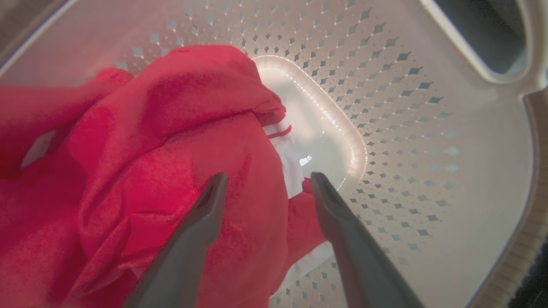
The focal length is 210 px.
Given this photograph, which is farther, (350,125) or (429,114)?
(350,125)

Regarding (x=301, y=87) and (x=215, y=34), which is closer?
(x=215, y=34)

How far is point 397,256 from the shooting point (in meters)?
0.137

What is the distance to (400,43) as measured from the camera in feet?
0.405

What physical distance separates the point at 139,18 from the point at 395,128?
0.194m

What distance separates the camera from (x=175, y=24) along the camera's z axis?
0.143m

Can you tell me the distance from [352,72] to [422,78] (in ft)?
0.162

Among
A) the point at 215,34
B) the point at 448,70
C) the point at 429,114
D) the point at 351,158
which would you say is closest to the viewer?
the point at 448,70

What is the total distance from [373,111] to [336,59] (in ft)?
0.171

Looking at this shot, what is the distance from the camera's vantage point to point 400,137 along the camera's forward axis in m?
0.165

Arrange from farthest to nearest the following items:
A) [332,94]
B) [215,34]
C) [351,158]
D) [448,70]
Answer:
[351,158], [332,94], [215,34], [448,70]

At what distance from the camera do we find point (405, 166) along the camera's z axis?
0.527 feet

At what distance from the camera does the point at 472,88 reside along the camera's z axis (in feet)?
0.372

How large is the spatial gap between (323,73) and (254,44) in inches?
2.65

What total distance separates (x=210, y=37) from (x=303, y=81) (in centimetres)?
9.2

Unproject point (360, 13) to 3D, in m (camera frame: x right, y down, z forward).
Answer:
(0.052, -0.092, 0.125)

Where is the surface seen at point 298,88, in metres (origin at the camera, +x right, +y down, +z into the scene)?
(0.023, -0.075, 0.210)

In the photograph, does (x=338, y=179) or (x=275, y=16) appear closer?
(x=275, y=16)

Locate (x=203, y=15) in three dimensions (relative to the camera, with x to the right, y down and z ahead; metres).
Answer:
(-0.052, -0.108, 0.149)

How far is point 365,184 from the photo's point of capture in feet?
0.628

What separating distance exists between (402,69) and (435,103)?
0.030 metres

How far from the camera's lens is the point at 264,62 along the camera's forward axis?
20.4 centimetres

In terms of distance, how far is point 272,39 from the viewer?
0.178 m
